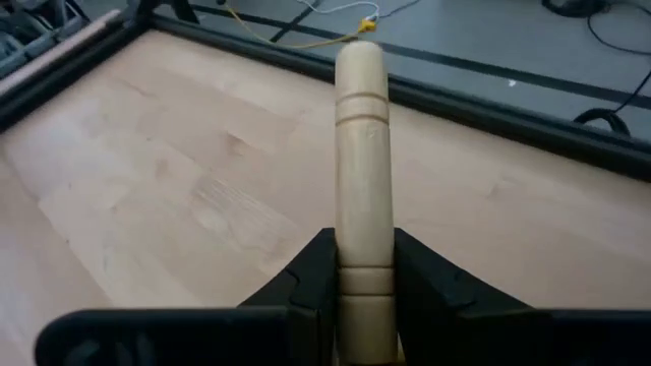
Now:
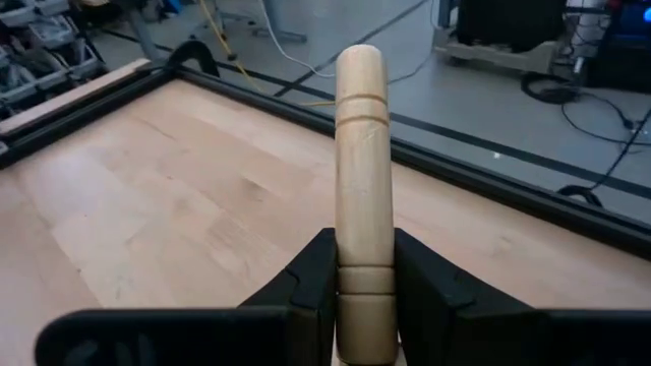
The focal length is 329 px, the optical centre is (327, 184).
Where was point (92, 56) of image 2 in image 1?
[74, 14]
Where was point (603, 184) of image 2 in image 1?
[630, 104]
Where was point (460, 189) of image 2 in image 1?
[459, 125]
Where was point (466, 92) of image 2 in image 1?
[478, 14]
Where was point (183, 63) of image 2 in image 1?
[154, 10]
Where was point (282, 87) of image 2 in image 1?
[279, 30]
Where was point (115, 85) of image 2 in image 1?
[86, 43]
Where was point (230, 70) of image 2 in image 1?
[220, 15]
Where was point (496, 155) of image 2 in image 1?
[511, 82]
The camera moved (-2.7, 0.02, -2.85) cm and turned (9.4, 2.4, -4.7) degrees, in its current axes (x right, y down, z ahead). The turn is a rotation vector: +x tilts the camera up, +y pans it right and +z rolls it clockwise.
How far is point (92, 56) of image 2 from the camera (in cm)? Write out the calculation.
Same point in image 1: (74, 14)
Lens distortion: small
Corrected for the turn = (74, 14) rotated by (-9.4, -2.4, 4.7) degrees = (83, 54)
Shift in x = 83 - 92 = -9 px, too small to triangulate
Estimated depth ≈ 188.9 cm
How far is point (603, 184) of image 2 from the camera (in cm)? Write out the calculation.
Same point in image 1: (630, 104)
Lens distortion: small
Corrected for the turn = (630, 104) rotated by (-9.4, -2.4, 4.7) degrees = (603, 184)
Shift in x = 603 - 603 = 0 px, too small to triangulate
Estimated depth ≈ 135.9 cm
